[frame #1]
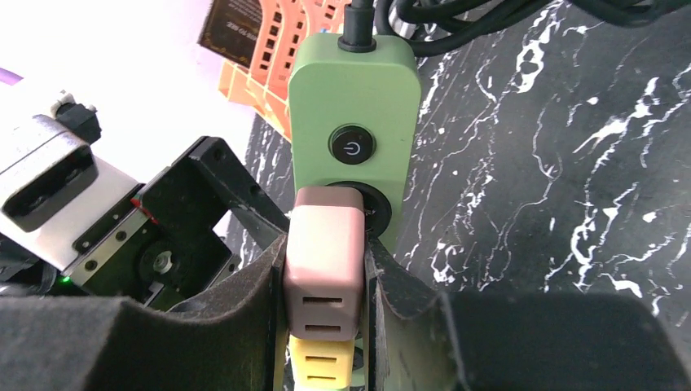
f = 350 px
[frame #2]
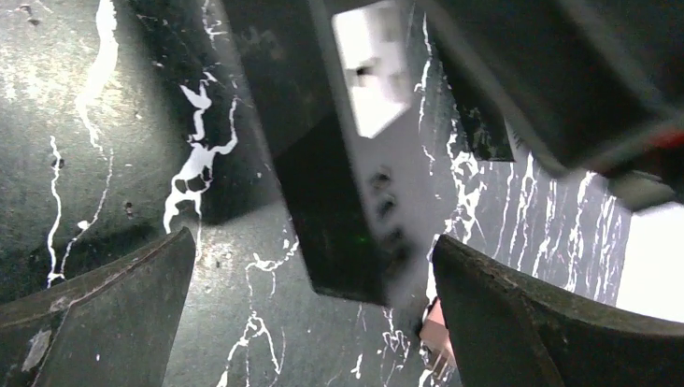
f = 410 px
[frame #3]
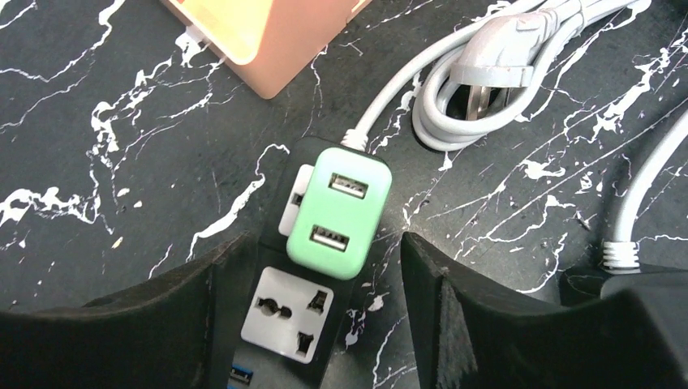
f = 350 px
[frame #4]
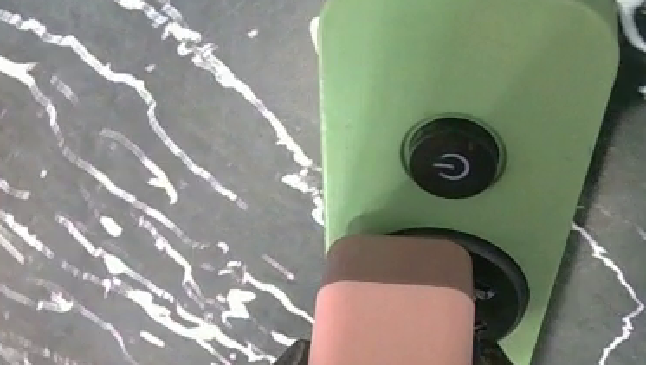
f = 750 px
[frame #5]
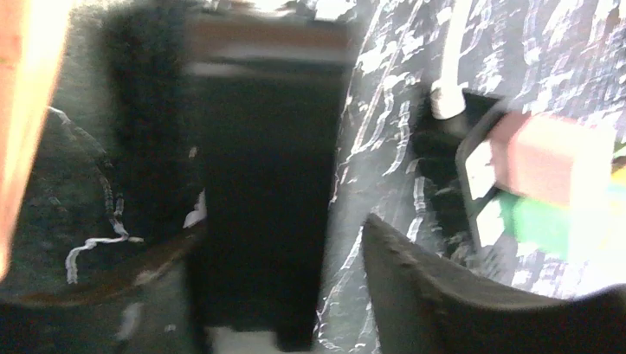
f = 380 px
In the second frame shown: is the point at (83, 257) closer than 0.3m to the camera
Yes

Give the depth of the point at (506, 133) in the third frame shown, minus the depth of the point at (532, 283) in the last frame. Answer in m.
0.11m

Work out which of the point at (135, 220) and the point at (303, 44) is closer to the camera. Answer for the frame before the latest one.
The point at (303, 44)

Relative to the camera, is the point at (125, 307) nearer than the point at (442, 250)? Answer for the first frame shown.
Yes

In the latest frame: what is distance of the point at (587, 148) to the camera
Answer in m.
Approx. 0.17m

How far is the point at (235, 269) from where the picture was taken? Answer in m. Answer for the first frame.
Approx. 0.26m

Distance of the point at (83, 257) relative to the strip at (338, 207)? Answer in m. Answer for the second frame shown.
Approx. 0.10m

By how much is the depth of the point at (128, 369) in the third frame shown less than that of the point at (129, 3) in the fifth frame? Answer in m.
0.04m

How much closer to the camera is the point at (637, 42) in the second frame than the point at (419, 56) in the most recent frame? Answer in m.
0.11m

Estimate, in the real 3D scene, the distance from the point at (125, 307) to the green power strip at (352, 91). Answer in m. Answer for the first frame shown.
Approx. 0.09m

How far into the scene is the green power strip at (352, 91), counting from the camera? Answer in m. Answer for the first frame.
Approx. 0.11m

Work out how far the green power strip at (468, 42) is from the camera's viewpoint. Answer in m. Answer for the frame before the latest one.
Approx. 0.11m

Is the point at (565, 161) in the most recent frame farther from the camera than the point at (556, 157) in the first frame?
No

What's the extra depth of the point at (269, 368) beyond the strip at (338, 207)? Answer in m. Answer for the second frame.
Approx. 0.08m

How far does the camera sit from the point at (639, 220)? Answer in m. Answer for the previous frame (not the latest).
Approx. 0.15m

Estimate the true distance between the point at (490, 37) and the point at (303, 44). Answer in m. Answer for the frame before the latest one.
Approx. 0.07m

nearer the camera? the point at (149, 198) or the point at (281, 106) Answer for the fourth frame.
The point at (281, 106)

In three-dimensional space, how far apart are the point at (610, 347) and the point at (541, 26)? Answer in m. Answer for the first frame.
Approx. 0.33m

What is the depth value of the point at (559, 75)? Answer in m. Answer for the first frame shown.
Approx. 0.28m

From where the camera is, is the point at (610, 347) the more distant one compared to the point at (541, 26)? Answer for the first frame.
No

